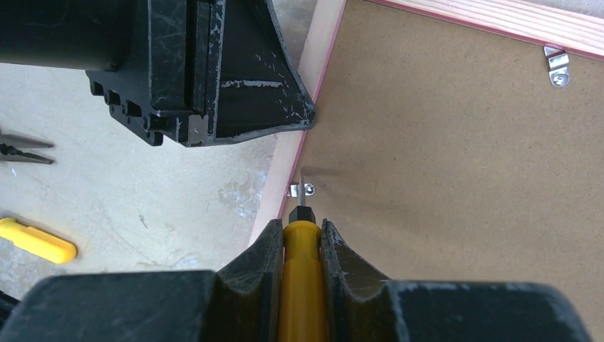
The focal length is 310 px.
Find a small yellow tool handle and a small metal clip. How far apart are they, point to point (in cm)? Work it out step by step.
Small yellow tool handle: pixel (30, 239), depth ≈ 27.7 cm
Small metal clip: pixel (556, 56), depth ≈ 14.6 cm
Offset across the image ≈ 38.8 cm
Depth offset = 27.7 − 14.6 = 13.1 cm
Distance = √(offset across the image² + depth offset²) = √(38.8² + 13.1²) = 41.0 cm
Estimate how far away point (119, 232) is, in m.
0.264
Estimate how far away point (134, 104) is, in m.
0.106
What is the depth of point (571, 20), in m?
0.138
